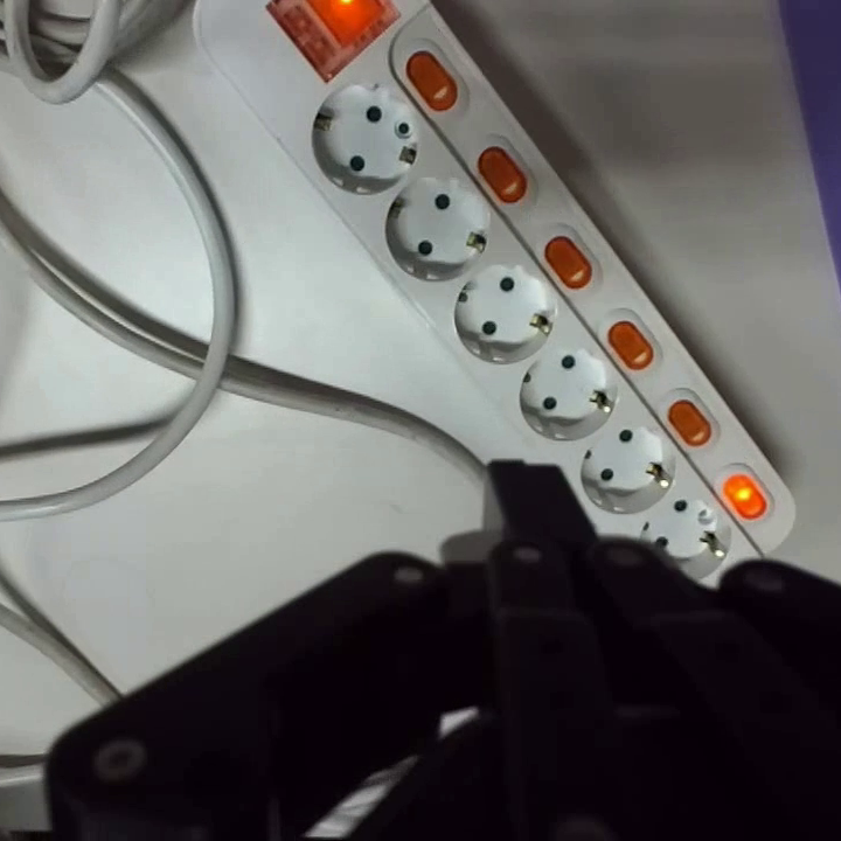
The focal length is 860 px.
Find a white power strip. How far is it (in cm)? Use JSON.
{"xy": [352, 71], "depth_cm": 30.5}
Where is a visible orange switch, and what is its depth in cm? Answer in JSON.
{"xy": [430, 77], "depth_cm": 30.8}
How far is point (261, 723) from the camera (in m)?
0.092
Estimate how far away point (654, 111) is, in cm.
34.3
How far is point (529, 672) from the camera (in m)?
0.094
